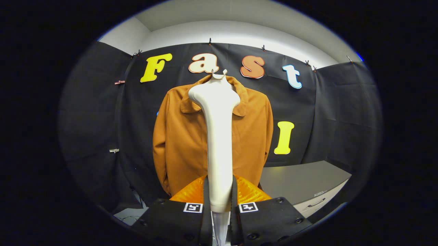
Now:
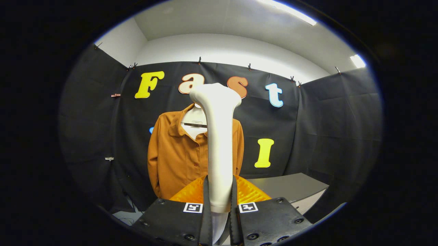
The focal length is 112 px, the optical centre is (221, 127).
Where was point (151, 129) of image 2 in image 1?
[158, 112]
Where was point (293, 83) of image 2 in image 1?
[308, 67]
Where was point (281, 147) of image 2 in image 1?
[301, 132]
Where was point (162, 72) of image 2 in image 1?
[169, 54]
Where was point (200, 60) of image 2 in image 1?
[210, 41]
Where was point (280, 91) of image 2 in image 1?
[297, 73]
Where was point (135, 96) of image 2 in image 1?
[141, 80]
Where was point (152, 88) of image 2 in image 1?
[159, 70]
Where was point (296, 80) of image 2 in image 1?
[311, 65]
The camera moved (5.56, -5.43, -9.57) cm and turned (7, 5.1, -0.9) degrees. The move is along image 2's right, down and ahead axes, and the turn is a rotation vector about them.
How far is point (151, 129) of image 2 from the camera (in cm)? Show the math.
In image 1: (158, 112)
Lens distortion: too large to triangulate
Estimated depth ~ 80.2 cm
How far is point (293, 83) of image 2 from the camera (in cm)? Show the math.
In image 1: (308, 67)
Lens distortion: too large to triangulate
Estimated depth ~ 101.3 cm
